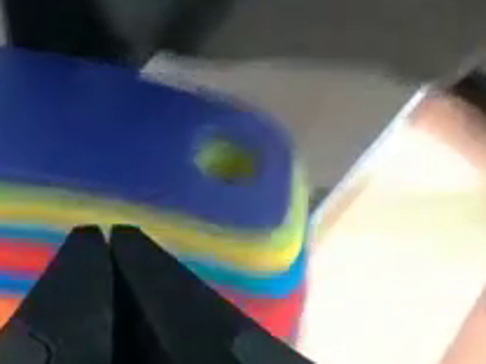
**How do the surface at (71, 154) and the surface at (458, 311) compare, which is closer to the camera? Return JSON.**
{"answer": "surface at (71, 154)"}

**How far into the scene is the surface at (75, 31), counting from the camera? (in cm) Return JSON.**
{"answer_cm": 14.7}

**what depth is the surface at (227, 309) at
(in cm) Return JSON.**
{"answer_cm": 8.2}

**Which one's nearer, the surface at (12, 87) or the surface at (356, 230)? Return JSON.**
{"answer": "surface at (12, 87)"}

**Now find how far the surface at (458, 311) is from the surface at (227, 309). (in cm) Return JSON.**
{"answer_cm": 19.4}

**Say the depth of the surface at (396, 241). (in cm) Return JSON.**
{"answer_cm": 27.2}

**Judging from the image, how far is the surface at (75, 31) from the surface at (356, 230)? (in cm) Return JSON.**
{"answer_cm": 14.8}

